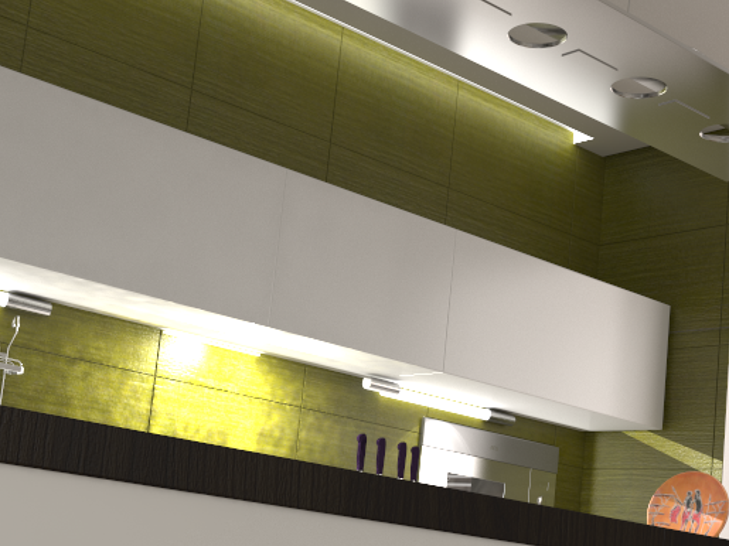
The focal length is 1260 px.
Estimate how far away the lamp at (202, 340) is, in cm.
355.4
